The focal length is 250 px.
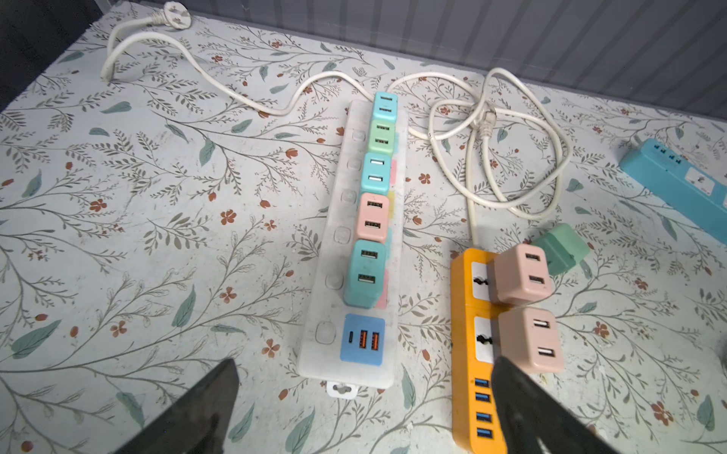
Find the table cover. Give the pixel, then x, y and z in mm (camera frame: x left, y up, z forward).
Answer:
(157, 220), at (211, 6, 262)

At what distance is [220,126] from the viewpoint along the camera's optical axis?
0.325 m

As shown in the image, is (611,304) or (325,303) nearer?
(325,303)

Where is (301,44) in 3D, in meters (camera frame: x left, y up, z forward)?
(0.101, 0.278, 0.417)

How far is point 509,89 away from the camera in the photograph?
1.432 feet

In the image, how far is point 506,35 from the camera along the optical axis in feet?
1.433

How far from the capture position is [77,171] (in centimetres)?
27.3

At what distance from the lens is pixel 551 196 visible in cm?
34.3

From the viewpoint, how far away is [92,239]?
0.805 feet

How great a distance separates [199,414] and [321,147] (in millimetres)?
296

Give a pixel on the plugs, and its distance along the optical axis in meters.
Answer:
(372,218), 0.208 meters

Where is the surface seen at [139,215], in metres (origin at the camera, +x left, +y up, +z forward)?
(0.229, 0.010, 0.261)

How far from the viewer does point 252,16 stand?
45.3cm

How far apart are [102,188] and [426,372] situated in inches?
14.68

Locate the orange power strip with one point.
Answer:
(463, 409)

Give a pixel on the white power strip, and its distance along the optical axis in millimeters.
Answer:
(326, 307), 216 millimeters

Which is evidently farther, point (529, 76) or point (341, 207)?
point (529, 76)

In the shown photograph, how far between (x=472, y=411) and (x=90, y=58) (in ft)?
1.947

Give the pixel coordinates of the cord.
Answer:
(473,212)

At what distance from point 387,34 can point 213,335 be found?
19.78 inches

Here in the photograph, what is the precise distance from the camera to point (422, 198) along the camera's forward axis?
1.036 ft

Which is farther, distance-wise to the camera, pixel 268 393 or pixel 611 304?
pixel 611 304
